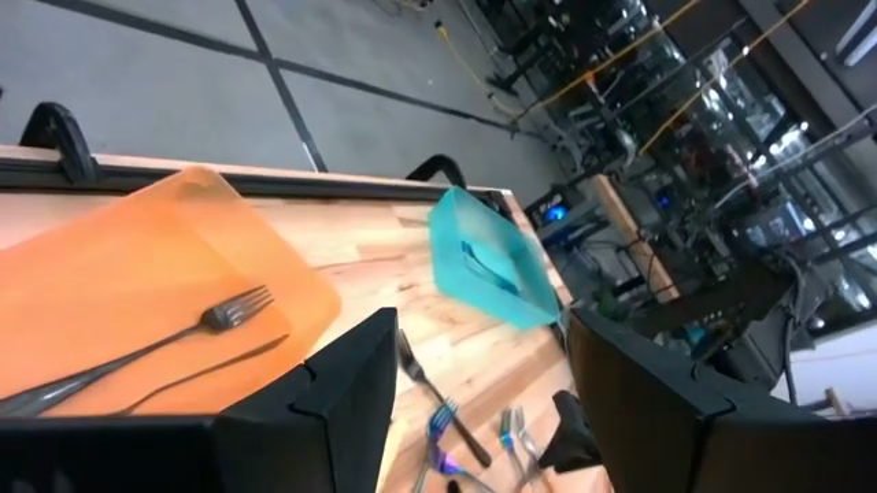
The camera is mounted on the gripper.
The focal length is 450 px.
Work out how much the end effector should move sideways and vertically to point at the fork near (x=25, y=404). Answer in meters. Format: JSON Count right and down as positive.
=> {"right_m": -0.268, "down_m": 0.127}
If the gripper moves 0.09 m in the direction it points, is it still short of the fork near (x=25, y=404), or not? Format: JSON
=> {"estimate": true}
